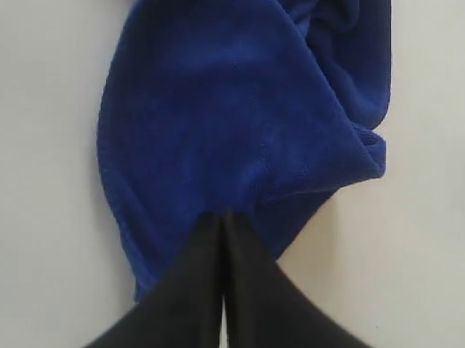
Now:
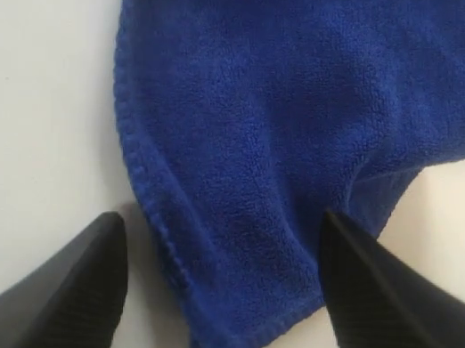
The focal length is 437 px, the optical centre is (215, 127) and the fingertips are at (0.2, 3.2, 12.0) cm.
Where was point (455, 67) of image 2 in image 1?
[316, 127]
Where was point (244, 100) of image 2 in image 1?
[182, 149]
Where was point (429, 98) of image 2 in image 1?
[300, 147]
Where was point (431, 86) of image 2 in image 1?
[301, 140]
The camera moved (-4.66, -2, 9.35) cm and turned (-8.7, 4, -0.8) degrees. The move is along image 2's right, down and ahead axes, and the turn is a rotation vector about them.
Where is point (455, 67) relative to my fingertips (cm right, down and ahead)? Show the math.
Match in image 1: (316, 127)
Lens distortion: small
Corrected for the turn = (316, 127) rotated by (8.7, -4, 0.8) degrees = (286, 62)
Parallax in x = 286 - 455 = -169 px
Pixels from centre = 286 - 215 = 71 px
Depth = (focal length × move right - pixels from centre × move ahead) / parallax = (437 × (-4.66) - 71 × 9.35) / (-169) = (-2036.42 - 663.85) / (-169) = -2700.27 / (-169) = 16.0 cm
Right of the camera = (x - centre x) × depth / focal length = (455 - 215) × 16.0 / 437 = 8.8 cm
Down from the camera = (y - centre y) × depth / focal length = (67 - 127) × 16.0 / 437 = -2.2 cm
From the fingertips = (right, down, depth) - fingertips = (8.8, -2.2, 16.0) - (0.2, 3.2, 12.0) = (8.6, -5.4, 4.0) cm
Would the fingertips close on that exact spot? no
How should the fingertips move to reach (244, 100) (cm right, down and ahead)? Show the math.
Match in image 1: (182, 149)
Lens distortion: small
Corrected for the turn = (182, 149) rotated by (8.7, -4, 0.8) degrees = (151, 82)
Parallax in x = 151 - 244 = -93 px
Pixels from centre = 151 - 215 = -64 px
Depth = (focal length × move right - pixels from centre × move ahead) / parallax = (437 × (-4.66) - (-64) × 9.35) / (-93) = (-2036.42 - (-598.4)) / (-93) = -1438.02 / (-93) = 15.5 cm
Right of the camera = (x - centre x) × depth / focal length = (244 - 215) × 15.5 / 437 = 1.0 cm
Down from the camera = (y - centre y) × depth / focal length = (100 - 127) × 15.5 / 437 = -1.0 cm
From the fingertips = (right, down, depth) - fingertips = (1.0, -1.0, 15.5) - (0.2, 3.2, 12.0) = (0.8, -4.2, 3.5) cm
Would the fingertips close on that exact spot? no
